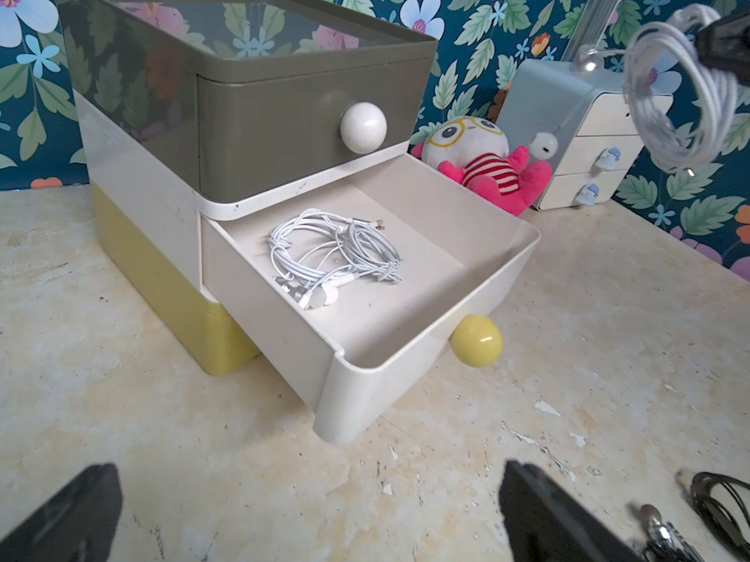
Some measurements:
Would shifting the yellow knob at (478, 343) to the right, in the camera's view, reduce its clearance from the white knob at (364, 122)? -> no
With y measured upward from the image's bottom edge, which of the yellow knob at (478, 343) or the white knob at (364, 122) comes first when sorting by y descending? -> the white knob
Sweeping the yellow knob at (478, 343) closer to the white knob at (364, 122): fingers go on which side of the yellow knob at (478, 343), left or right, in the camera view? -> right
